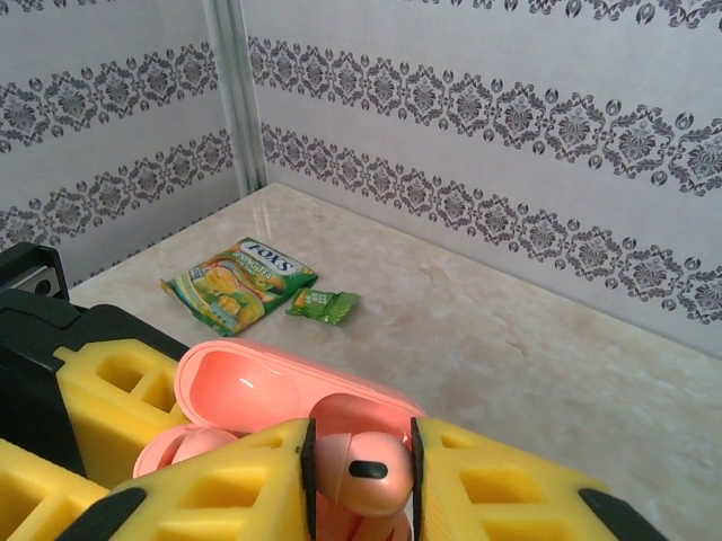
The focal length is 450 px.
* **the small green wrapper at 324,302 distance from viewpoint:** 0.52 meters
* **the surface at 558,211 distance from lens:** 0.51 meters
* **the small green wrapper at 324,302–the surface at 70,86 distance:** 0.41 meters
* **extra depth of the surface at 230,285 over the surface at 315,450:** 0.46 meters
